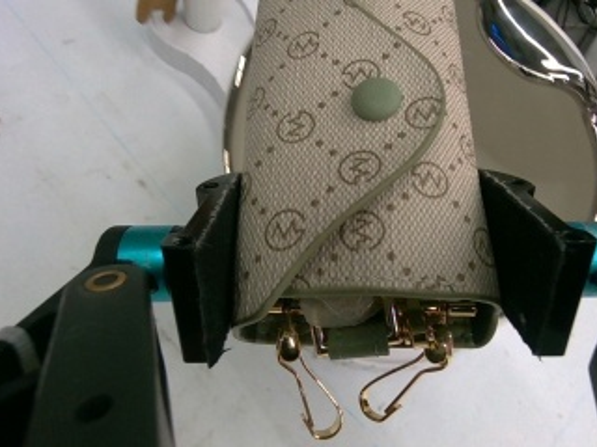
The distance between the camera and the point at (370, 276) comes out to 8.5 centimeters.
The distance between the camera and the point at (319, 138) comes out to 9.6 centimeters.
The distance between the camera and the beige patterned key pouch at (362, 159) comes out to 9.2 centimeters.
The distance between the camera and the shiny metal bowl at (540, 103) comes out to 12.1 centimeters.
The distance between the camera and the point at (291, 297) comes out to 8.8 centimeters.
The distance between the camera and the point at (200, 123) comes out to 21.9 centimeters.
